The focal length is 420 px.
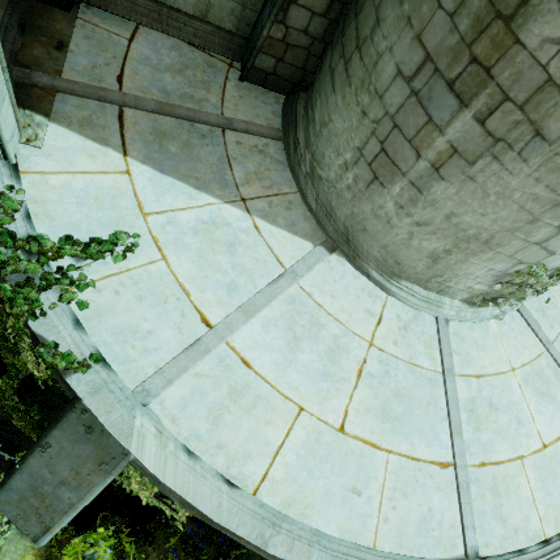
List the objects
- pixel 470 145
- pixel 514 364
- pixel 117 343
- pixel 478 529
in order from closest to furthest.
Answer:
pixel 470 145 < pixel 117 343 < pixel 478 529 < pixel 514 364

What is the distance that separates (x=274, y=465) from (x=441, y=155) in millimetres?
4323

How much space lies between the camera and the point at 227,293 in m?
5.84

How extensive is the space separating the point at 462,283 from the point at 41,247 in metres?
5.73

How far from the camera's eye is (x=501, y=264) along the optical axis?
5879 millimetres

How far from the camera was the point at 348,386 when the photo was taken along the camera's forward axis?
5831mm

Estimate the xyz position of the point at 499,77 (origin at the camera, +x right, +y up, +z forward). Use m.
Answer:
(2.22, 2.01, 4.19)

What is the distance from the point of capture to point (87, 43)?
681 cm

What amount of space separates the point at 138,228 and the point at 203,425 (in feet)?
8.83

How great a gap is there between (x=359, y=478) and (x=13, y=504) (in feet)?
14.1

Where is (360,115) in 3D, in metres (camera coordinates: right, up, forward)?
(1.13, 2.18, 5.82)

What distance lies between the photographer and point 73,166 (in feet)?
19.4

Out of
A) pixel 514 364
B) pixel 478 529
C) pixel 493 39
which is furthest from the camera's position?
pixel 514 364

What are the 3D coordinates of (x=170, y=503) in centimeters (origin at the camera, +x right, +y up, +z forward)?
(-194, -406, 748)

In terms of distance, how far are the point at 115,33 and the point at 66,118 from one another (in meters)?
1.85

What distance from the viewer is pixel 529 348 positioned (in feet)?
24.2

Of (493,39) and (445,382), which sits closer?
(493,39)

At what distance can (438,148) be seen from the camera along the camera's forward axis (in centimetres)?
503

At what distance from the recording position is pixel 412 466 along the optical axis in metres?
5.62

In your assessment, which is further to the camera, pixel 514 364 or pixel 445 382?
pixel 514 364

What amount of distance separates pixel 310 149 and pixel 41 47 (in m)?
3.88

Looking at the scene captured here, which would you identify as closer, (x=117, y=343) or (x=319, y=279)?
(x=117, y=343)

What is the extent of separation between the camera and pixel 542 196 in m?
4.69
